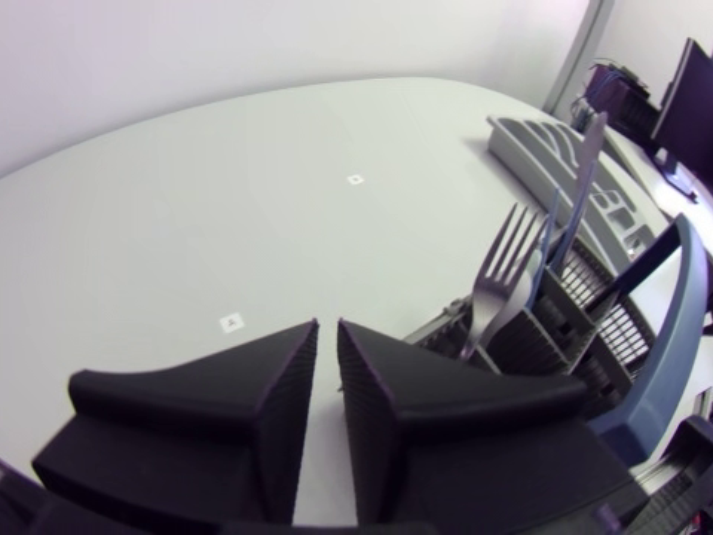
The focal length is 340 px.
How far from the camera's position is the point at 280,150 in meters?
0.41

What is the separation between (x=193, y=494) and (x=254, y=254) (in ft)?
0.97

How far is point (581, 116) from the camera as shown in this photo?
1110 mm

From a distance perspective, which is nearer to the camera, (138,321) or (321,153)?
(138,321)

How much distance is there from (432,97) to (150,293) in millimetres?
626

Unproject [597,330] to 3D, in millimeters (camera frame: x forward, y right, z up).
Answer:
(189, 169, -47)

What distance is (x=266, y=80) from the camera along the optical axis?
506mm

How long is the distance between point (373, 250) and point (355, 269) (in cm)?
3.3

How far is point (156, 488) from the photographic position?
2.9 centimetres

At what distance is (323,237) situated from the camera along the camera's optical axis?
0.34m

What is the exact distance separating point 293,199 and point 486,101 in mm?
592

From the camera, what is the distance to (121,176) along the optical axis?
0.33m

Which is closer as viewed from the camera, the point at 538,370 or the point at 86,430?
the point at 86,430

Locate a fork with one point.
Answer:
[507,260]

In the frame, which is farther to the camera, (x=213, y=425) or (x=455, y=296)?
(x=455, y=296)

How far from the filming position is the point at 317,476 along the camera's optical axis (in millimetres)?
210

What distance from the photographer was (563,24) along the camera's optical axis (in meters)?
0.86

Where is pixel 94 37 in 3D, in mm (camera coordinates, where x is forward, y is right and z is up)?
(264, -345, 302)
